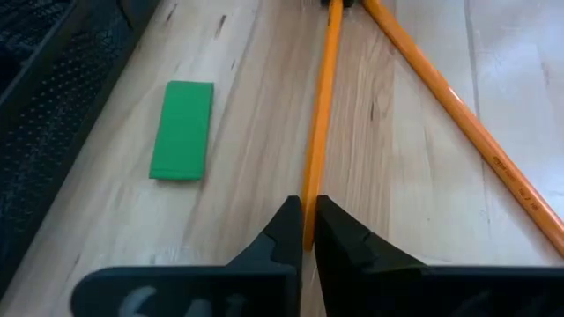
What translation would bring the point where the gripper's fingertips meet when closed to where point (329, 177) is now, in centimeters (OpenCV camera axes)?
(0.7, -1.3, 0.1)

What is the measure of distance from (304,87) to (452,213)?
8.0 centimetres

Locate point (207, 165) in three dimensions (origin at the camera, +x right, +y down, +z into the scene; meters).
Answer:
(-0.029, 0.001, 0.108)

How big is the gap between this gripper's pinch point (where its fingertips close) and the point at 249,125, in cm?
4.2

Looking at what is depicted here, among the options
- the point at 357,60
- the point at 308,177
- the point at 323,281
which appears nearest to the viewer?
the point at 323,281

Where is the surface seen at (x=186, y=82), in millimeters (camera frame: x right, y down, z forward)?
(-39, -32, 115)

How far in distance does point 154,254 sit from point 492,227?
0.413 feet

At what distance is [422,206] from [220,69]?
10.2 centimetres

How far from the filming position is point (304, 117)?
0.397 ft

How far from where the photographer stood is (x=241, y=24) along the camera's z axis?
0.453 feet

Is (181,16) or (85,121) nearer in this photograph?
(85,121)

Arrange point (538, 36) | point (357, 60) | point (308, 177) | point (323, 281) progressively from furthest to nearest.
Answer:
point (538, 36) → point (357, 60) → point (308, 177) → point (323, 281)

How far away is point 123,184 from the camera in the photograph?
0.101m

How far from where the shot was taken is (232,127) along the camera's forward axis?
0.116 metres

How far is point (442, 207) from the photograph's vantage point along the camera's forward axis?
0.112 metres

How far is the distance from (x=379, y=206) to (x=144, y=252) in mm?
85

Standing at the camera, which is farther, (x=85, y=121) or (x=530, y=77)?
(x=530, y=77)

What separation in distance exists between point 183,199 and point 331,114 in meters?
0.068

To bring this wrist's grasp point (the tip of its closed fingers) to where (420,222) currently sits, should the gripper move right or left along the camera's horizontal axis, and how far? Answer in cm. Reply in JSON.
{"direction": "right", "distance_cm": 4.3}

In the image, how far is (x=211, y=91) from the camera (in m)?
0.116

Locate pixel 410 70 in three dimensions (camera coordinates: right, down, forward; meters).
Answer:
(0.061, -0.044, 0.137)

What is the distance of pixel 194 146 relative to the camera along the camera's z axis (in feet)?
0.346

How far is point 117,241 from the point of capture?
93mm

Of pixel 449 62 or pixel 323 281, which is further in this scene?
pixel 449 62

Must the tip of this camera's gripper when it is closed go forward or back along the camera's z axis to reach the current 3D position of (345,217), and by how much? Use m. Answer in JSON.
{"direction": "back", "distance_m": 0.025}

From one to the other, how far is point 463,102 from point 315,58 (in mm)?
70

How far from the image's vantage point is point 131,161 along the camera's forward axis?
0.105 meters
